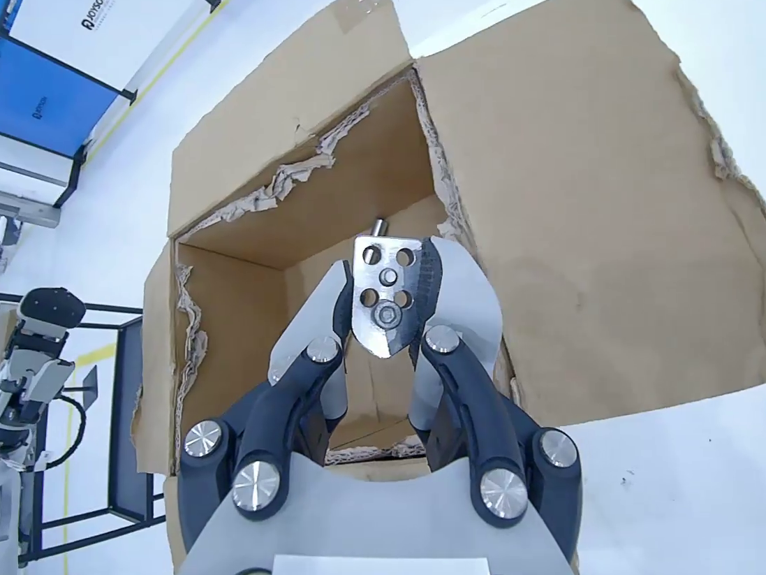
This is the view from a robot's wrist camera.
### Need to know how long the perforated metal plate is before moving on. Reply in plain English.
close to 1.6 inches

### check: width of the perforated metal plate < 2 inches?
Yep

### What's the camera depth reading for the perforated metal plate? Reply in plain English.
Maybe 4.5 inches.

